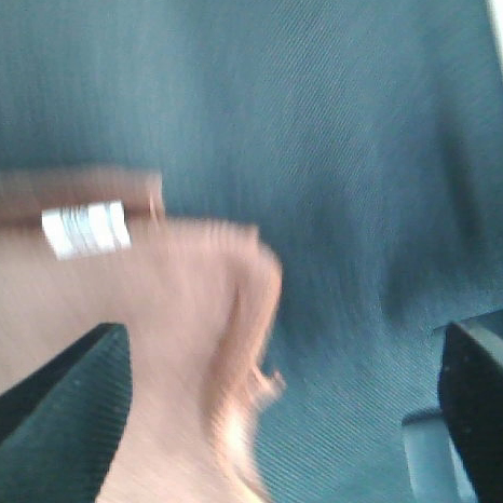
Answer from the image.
[INFO] the small white tag physical width: 1.8cm
[INFO] viewer distance to the small white tag: 20.7cm
[INFO] the small white tag tip-to-tip length: 3.0cm
